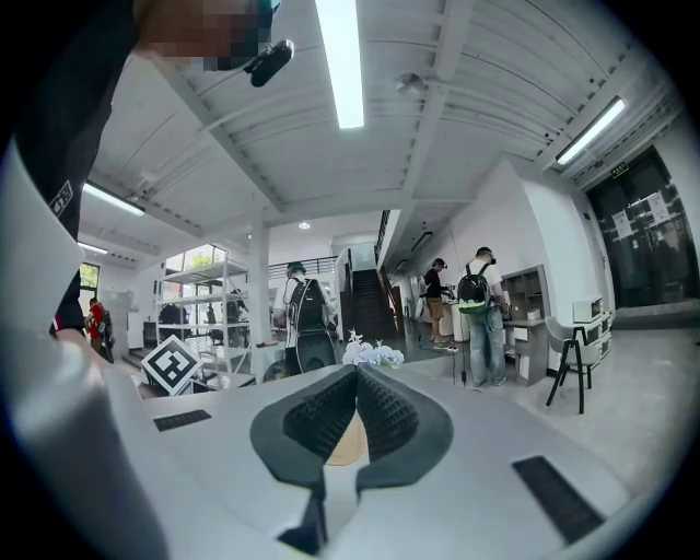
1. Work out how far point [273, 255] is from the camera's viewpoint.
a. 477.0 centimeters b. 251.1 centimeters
a
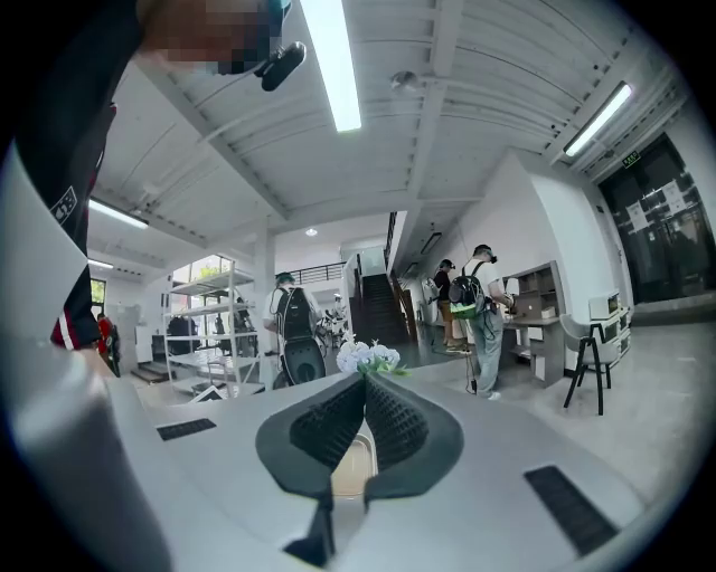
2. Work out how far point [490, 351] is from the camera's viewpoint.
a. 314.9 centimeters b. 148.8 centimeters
b
